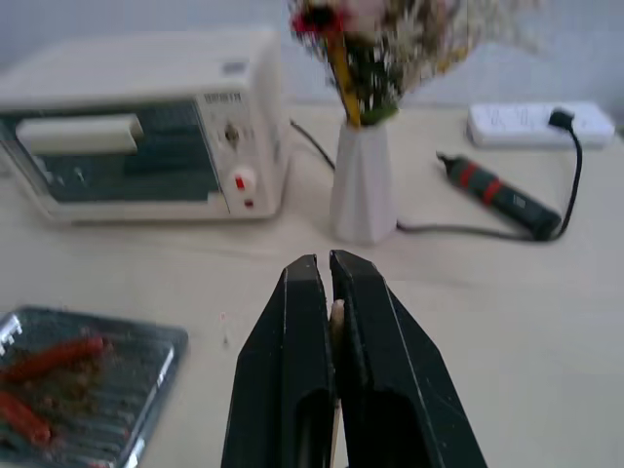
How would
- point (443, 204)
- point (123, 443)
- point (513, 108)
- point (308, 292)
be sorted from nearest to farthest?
point (308, 292)
point (123, 443)
point (443, 204)
point (513, 108)

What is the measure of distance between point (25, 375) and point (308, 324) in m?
0.389

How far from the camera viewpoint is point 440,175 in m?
0.517

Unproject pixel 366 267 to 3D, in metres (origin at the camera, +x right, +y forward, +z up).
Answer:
(0.013, 0.084, -0.007)

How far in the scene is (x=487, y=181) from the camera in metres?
0.460

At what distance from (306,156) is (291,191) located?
0.076 m

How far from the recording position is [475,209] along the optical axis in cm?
46.7

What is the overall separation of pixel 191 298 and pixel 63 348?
4.78 inches

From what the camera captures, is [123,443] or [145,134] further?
[145,134]

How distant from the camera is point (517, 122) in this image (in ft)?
1.827

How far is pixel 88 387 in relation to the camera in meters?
0.334

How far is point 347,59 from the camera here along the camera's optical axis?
11.70 inches

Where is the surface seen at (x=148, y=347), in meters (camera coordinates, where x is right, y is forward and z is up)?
(-0.147, 0.356, -0.107)

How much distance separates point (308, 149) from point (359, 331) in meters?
0.523

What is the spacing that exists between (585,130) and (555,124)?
0.135 feet

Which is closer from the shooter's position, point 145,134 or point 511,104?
point 145,134

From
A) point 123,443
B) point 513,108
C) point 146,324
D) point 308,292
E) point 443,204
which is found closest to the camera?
point 308,292

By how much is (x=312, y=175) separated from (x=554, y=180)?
31.4cm

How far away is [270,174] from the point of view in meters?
0.427

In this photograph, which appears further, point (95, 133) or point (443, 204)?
point (443, 204)

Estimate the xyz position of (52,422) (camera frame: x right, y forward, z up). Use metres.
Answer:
(-0.212, 0.316, -0.158)

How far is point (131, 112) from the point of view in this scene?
0.384m

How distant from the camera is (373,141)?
0.360m
